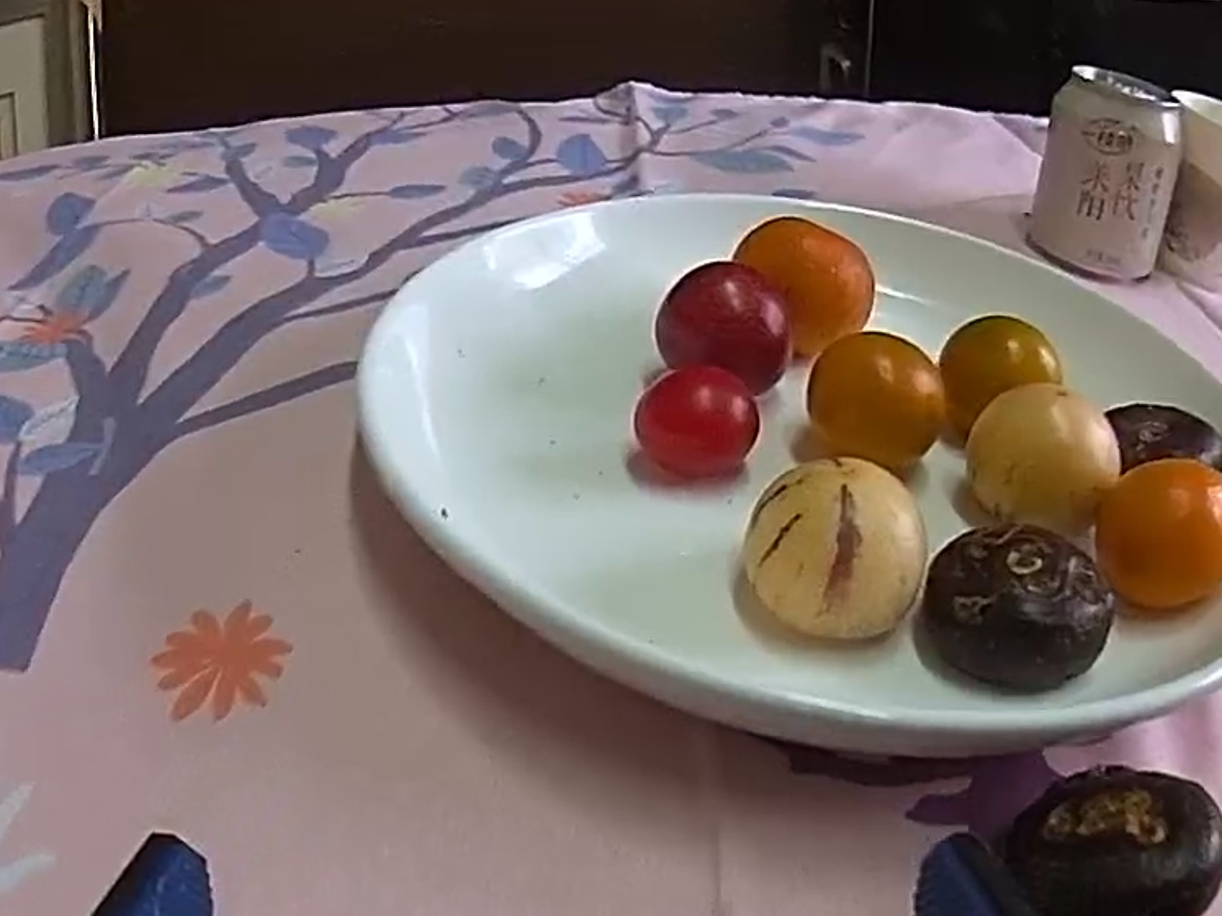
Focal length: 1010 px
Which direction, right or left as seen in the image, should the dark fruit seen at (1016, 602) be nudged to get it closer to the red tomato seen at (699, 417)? left
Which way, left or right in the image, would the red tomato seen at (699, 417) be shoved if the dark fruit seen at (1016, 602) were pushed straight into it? left
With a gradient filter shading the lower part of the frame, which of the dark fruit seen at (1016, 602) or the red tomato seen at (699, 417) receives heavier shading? the dark fruit
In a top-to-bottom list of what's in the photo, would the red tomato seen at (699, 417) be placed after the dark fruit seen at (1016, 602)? no
